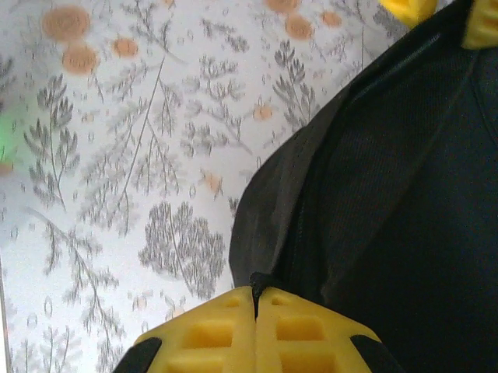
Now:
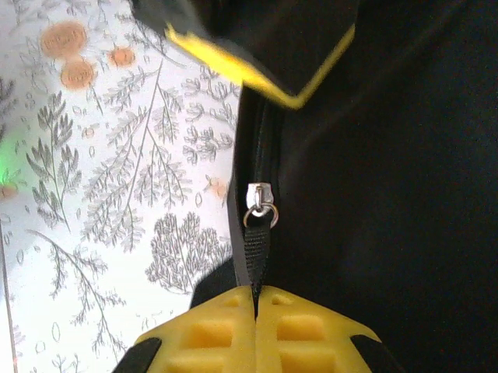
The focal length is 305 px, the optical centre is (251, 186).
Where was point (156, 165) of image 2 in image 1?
[153, 155]
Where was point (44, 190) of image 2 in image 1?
[41, 170]
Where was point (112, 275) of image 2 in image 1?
[106, 256]
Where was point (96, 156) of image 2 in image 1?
[95, 141]
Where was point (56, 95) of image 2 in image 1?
[57, 77]
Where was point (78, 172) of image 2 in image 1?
[77, 155]
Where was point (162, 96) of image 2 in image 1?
[162, 90]
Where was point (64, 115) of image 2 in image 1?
[65, 98]
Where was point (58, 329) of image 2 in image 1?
[51, 304]
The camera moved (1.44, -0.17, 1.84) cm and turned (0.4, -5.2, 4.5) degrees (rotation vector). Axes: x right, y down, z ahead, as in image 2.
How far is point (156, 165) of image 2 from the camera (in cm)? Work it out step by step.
Match in image 1: (153, 155)
Lens distortion: small
Corrected for the turn = (153, 155) rotated by (-0.4, 5.2, -4.5) degrees = (181, 164)
Shift in x = 181 - 156 = 25 px
Pixels from centre = 181 - 251 = -70 px
Depth = (focal length * move right - pixels from centre * move ahead) / shift = (305 * 1.44 - (-70) * 1.84) / 25 = (439.2 - (-128.8)) / 25 = 568 / 25 = 22.7 cm
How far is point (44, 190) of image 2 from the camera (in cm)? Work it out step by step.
Match in image 1: (41, 170)
Lens distortion: small
Corrected for the turn = (41, 170) rotated by (-0.4, 5.2, -4.5) degrees = (79, 188)
Shift in x = 79 - 44 = 35 px
Pixels from centre = 79 - 251 = -172 px
Depth = (focal length * move right - pixels from centre * move ahead) / shift = (305 * 1.44 - (-172) * 1.84) / 35 = (439.2 - (-316.48)) / 35 = 755.68 / 35 = 21.6 cm
